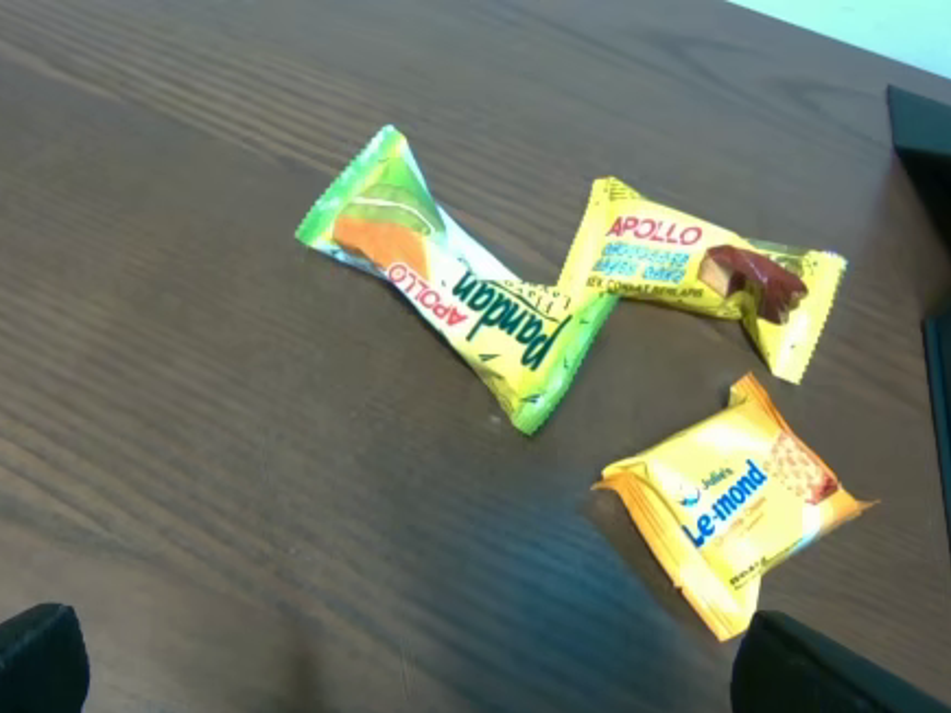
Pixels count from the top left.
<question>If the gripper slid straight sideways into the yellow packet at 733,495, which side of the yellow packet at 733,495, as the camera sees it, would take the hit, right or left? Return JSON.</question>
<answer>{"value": "left"}</answer>
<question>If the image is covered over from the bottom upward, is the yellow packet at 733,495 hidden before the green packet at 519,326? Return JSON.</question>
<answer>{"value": "yes"}</answer>
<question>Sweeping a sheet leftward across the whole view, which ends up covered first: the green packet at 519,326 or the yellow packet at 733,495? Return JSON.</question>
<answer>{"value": "the yellow packet"}</answer>
